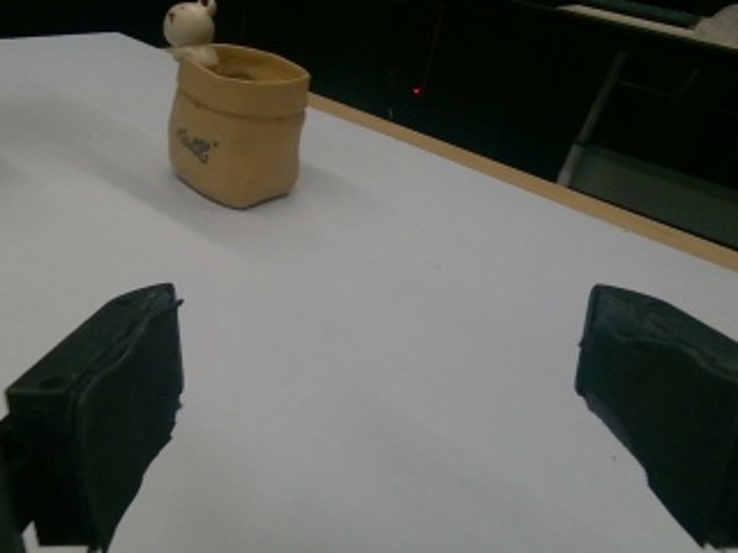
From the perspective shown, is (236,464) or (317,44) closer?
(236,464)

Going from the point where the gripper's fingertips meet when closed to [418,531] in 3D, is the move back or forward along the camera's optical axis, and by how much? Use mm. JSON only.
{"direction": "forward", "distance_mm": 47}

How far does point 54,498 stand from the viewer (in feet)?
0.201

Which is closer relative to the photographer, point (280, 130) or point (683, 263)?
point (280, 130)

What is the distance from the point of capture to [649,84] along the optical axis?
147.5 cm

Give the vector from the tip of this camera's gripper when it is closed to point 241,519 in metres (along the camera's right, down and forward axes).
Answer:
(-0.040, 0.068, 0.038)

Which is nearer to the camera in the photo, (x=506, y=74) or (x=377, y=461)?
(x=377, y=461)

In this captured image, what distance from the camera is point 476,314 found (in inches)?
10.31

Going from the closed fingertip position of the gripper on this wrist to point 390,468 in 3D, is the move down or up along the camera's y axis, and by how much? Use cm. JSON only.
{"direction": "down", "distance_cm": 6.1}

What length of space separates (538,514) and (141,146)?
330 mm

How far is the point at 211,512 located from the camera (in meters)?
0.150

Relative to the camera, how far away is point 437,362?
0.226m

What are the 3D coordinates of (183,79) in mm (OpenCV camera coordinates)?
(-105, -111, 275)

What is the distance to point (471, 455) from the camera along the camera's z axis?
7.43 inches

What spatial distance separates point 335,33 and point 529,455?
161.0 cm

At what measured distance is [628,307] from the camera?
0.287ft

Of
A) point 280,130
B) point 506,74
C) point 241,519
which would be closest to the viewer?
point 241,519

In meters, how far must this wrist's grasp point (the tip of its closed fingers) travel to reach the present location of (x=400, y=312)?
0.139

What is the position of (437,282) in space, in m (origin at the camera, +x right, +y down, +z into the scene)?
(0.037, 0.003, 0.279)

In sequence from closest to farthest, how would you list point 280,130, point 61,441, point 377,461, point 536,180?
point 61,441
point 377,461
point 280,130
point 536,180

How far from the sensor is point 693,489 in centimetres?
7.4

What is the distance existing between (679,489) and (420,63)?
197.8 cm

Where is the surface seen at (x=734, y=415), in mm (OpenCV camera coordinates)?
(47, 18, 68)

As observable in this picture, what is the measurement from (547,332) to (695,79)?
1559mm

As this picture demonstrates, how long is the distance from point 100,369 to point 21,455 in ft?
0.044

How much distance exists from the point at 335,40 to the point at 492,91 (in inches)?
20.70

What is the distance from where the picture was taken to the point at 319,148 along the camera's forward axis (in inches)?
15.99
